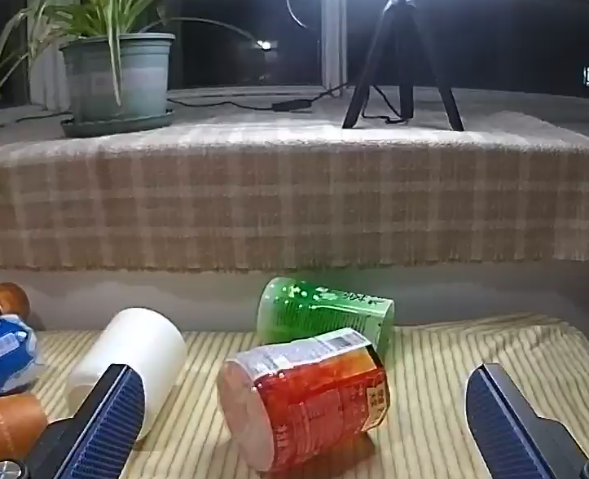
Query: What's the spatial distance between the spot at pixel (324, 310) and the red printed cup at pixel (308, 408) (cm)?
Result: Estimated: 14.7 centimetres.
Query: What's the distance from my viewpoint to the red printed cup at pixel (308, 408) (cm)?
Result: 29.2 centimetres, roughly.
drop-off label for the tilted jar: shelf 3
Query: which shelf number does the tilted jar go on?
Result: shelf 3
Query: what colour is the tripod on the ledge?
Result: black
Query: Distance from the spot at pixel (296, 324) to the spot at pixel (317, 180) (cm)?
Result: My estimate is 13.6 centimetres.
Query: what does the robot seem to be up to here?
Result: picking up containers lying on striped cloth
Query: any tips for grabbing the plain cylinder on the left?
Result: grip it gently around its sides so it doesn't roll
